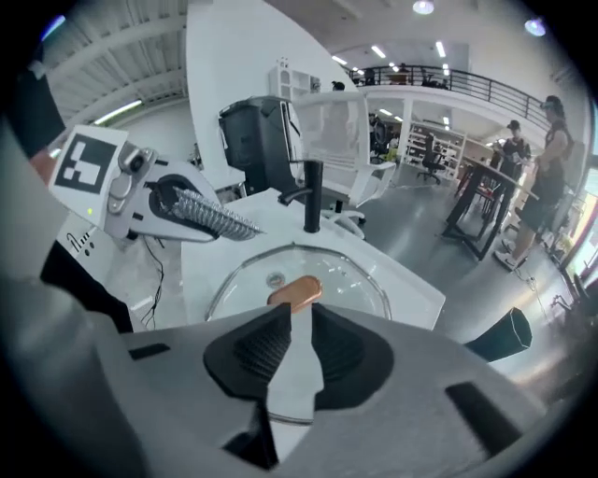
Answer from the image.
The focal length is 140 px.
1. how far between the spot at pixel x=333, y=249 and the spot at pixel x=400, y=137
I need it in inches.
I'd say 215.2in.
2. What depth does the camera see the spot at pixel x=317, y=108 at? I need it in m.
0.554m or so.
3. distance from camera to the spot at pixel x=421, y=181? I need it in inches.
Maybe 96.5in.
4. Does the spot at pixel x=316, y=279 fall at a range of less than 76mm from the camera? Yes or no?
No.
